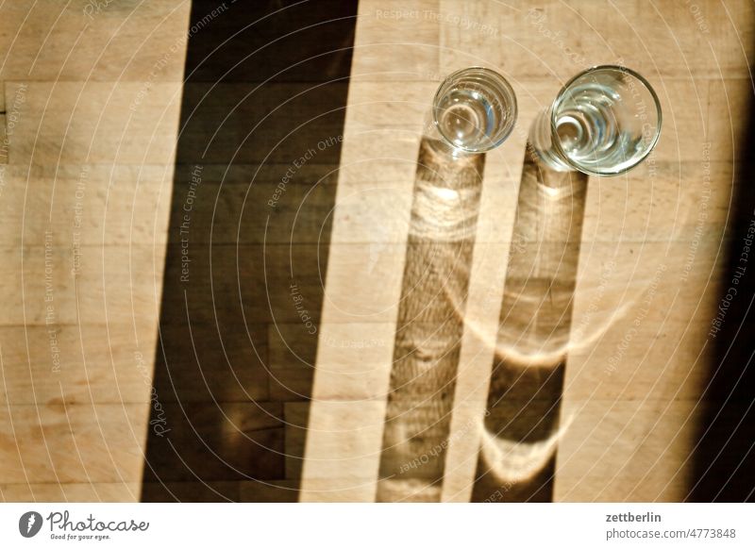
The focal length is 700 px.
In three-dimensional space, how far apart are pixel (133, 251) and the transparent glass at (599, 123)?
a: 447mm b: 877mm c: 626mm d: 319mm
d
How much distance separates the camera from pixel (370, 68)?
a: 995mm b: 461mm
b
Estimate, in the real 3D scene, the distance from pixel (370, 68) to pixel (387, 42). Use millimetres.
20mm.
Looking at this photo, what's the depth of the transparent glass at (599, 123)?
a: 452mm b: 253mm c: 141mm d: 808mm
a
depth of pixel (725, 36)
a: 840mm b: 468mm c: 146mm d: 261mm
b
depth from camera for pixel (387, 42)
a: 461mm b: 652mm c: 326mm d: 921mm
a
